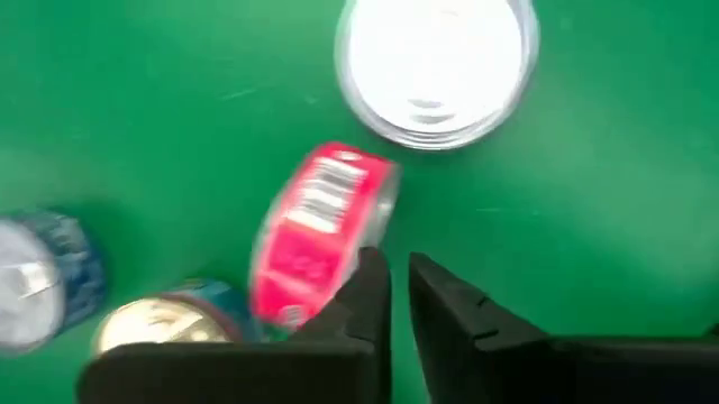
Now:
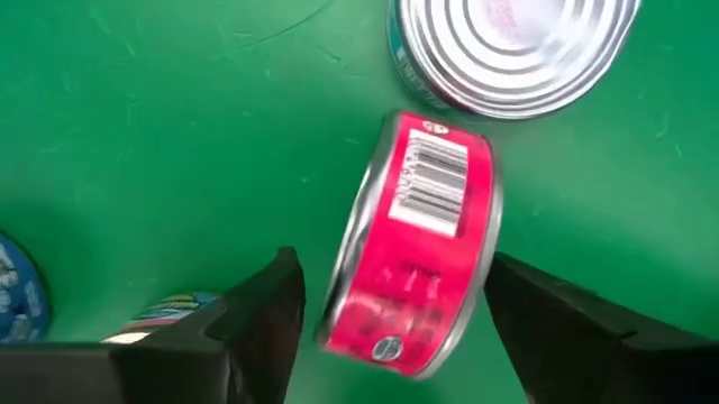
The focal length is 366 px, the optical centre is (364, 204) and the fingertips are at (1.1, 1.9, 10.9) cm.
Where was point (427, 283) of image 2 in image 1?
[315, 266]
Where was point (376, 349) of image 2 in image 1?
[286, 313]
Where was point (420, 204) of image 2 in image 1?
[310, 210]
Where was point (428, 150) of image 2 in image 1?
[328, 173]
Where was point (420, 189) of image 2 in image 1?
[314, 199]
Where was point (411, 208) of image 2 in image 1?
[304, 212]
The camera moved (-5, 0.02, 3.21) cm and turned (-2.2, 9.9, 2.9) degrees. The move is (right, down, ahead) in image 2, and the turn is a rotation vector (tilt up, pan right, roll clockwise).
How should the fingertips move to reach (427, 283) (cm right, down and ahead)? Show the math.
Same point in image 1: (315, 266)
Lens distortion: small
Without the rotation = (315, 266) rotated by (2.2, -9.9, -2.9) degrees = (252, 258)
Disparity in x = 252 - 427 = -175 px
Pixels from centre = 252 - 364 = -112 px
Depth = (focal length × move right - pixels from centre × move ahead) / disparity = (366 × (-5) - (-112) × 3.21) / (-175) = (-1830 - (-359.52)) / (-175) = -1470.48 / (-175) = 8.4 cm
Right of the camera = (x - centre x) × depth / focal length = (427 - 364) × 8.4 / 366 = 1.4 cm
Down from the camera = (y - centre y) × depth / focal length = (283 - 204) × 8.4 / 366 = 1.8 cm
Offset = (right, down, depth) - fingertips = (1.4, 1.8, 8.4) - (1.1, 1.9, 10.9) = (0.3, -0.1, -2.5) cm
Would closing now pinch that exact spot? yes
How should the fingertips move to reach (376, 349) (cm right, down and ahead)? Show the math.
Same point in image 1: (286, 313)
Lens distortion: small
Without the rotation = (286, 313) rotated by (2.2, -9.9, -2.9) degrees = (224, 309)
Disparity in x = 224 - 376 = -152 px
Pixels from centre = 224 - 364 = -140 px
Depth = (focal length × move right - pixels from centre × move ahead) / disparity = (366 × (-5) - (-140) × 3.21) / (-152) = (-1830 - (-449.4)) / (-152) = -1380.6 / (-152) = 9.1 cm
Right of the camera = (x - centre x) × depth / focal length = (376 - 364) × 9.1 / 366 = 0.3 cm
Down from the camera = (y - centre y) × depth / focal length = (349 - 204) × 9.1 / 366 = 3.6 cm
Offset = (right, down, depth) - fingertips = (0.3, 3.6, 9.1) - (1.1, 1.9, 10.9) = (-0.8, 1.7, -1.8) cm
Would closing now pinch that exact spot? maybe
